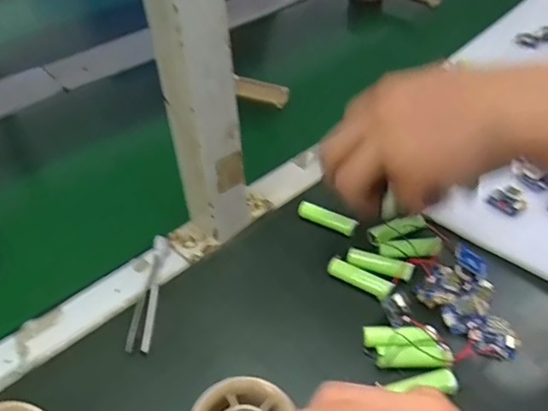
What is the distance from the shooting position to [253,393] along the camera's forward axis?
28.4 centimetres

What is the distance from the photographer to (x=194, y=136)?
36.5cm

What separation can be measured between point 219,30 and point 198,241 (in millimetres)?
181

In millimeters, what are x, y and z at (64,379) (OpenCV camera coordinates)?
(-145, 121, 348)

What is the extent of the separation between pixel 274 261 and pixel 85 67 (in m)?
0.423

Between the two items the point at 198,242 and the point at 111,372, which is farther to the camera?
the point at 198,242

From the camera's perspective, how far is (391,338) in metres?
0.346

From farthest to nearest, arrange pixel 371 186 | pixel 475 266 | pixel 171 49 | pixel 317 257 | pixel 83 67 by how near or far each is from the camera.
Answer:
pixel 83 67
pixel 317 257
pixel 475 266
pixel 371 186
pixel 171 49

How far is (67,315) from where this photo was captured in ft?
1.278

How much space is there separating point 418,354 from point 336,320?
9.2 cm

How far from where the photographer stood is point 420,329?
13.76 inches

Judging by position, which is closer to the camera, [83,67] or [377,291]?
[377,291]

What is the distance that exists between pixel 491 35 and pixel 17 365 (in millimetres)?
856

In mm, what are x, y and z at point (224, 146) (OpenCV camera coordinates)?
(-38, -45, 384)

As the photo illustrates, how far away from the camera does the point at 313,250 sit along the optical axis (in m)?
0.443

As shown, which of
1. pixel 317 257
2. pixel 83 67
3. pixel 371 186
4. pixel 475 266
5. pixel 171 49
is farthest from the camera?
pixel 83 67

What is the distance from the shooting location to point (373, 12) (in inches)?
33.97

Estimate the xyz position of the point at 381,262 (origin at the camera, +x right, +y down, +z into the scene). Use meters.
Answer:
(0.086, 0.045, 0.400)

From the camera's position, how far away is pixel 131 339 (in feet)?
1.189

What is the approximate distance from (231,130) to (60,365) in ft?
0.688

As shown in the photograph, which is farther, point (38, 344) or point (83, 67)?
point (83, 67)

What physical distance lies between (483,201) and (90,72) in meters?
0.526

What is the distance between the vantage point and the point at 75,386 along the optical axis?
345 millimetres
